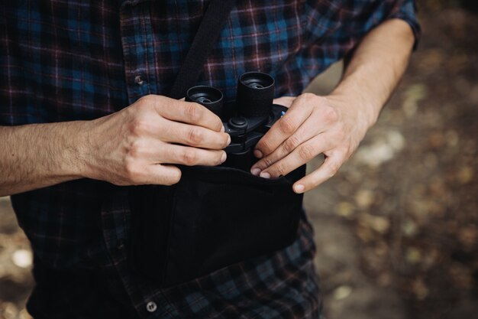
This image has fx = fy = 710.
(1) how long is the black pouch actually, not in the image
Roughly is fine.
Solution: 8 in
